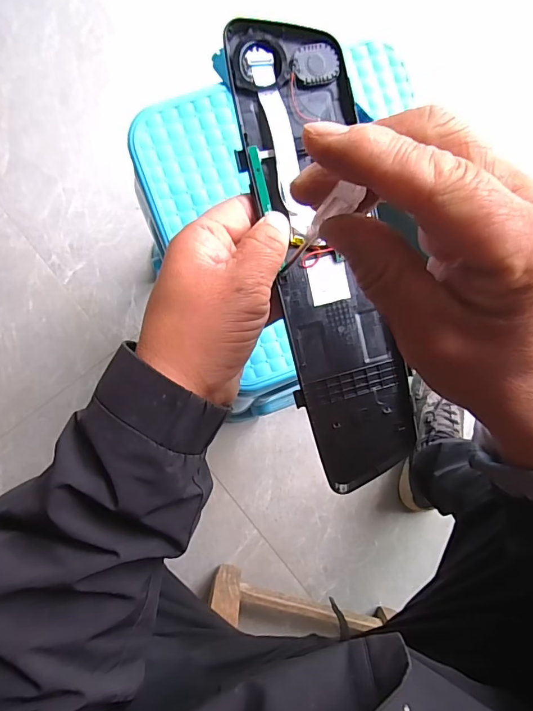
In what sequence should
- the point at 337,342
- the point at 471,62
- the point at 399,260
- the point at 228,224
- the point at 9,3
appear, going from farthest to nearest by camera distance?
the point at 471,62 > the point at 9,3 > the point at 337,342 > the point at 228,224 > the point at 399,260

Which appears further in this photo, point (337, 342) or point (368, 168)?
point (337, 342)

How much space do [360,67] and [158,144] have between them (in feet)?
0.632

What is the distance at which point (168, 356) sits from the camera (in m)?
0.220

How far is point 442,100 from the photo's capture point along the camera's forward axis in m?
1.347

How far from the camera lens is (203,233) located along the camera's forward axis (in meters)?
0.246

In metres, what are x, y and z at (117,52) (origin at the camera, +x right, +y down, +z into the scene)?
(-0.271, -0.546, 0.840)

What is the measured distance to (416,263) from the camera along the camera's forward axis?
0.166m

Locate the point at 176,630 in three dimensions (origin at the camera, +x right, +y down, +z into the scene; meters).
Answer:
(-0.078, 0.239, 0.350)

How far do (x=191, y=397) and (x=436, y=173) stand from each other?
0.144 m

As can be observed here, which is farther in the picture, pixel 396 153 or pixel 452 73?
pixel 452 73

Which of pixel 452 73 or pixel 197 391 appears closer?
pixel 197 391

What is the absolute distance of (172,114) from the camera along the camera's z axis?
1.281 ft

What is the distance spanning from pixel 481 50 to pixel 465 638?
1504 millimetres

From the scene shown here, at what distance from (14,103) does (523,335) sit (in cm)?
98.3

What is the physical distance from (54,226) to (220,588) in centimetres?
73.1

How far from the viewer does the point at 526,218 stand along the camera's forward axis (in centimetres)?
13.9

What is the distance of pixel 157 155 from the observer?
0.390m

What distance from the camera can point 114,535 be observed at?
22.0 centimetres

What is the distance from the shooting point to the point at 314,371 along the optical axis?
28.4 cm

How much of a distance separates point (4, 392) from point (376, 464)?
788 mm

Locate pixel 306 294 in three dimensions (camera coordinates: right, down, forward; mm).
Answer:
(27, -39, 283)

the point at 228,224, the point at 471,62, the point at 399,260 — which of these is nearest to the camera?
the point at 399,260
